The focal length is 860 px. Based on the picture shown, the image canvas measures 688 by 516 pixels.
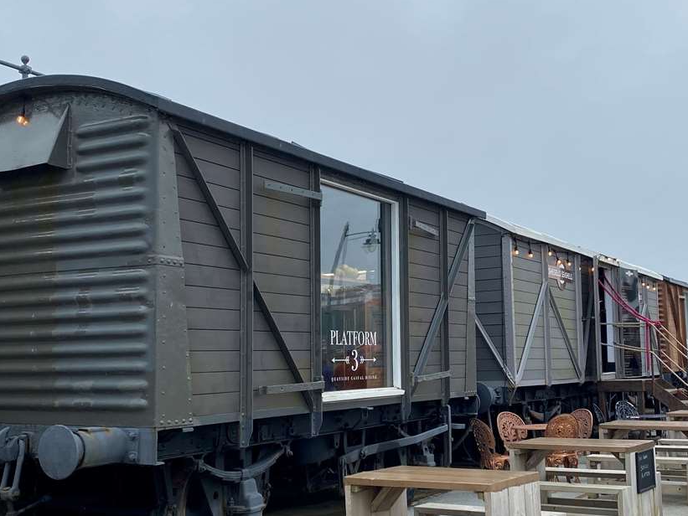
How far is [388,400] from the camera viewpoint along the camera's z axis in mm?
7706

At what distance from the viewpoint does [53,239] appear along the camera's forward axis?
234 inches

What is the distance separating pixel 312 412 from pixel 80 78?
297 centimetres

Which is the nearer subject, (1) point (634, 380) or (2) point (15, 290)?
(2) point (15, 290)

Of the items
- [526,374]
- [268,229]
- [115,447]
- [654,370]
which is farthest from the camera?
[654,370]

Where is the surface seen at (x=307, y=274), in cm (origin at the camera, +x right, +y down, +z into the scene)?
(-28, 13, 684)

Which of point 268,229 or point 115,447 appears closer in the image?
point 115,447

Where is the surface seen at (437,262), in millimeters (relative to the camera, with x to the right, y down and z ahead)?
(962, 50, 8747)

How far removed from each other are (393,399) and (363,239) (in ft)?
4.88

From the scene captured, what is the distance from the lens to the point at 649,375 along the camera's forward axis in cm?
1467

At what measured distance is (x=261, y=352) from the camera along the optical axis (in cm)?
625

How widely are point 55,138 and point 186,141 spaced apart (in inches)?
35.1

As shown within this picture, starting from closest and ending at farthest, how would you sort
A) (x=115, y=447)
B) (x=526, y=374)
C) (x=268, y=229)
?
(x=115, y=447)
(x=268, y=229)
(x=526, y=374)

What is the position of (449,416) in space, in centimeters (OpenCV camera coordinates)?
(112, 168, 896)

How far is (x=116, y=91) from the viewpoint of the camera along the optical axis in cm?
571

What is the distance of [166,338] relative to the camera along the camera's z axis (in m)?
5.42

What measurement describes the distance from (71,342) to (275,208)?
1.76m

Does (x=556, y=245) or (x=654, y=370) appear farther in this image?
(x=654, y=370)

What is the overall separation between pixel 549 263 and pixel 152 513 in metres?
7.90

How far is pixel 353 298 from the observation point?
24.5ft

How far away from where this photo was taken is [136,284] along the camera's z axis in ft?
17.9

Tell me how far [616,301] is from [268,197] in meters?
9.40

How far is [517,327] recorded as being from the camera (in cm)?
1099
